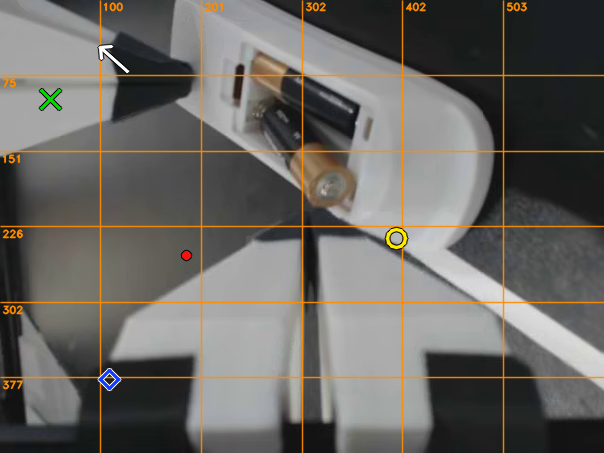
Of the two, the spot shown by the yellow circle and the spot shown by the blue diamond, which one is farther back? Farther: the spot shown by the yellow circle
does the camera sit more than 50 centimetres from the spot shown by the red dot No.
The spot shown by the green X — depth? It's 19.4 centimetres away.
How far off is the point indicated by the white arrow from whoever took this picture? About 19.7 centimetres from the camera.
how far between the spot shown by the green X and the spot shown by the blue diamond Close to 15.8 centimetres.
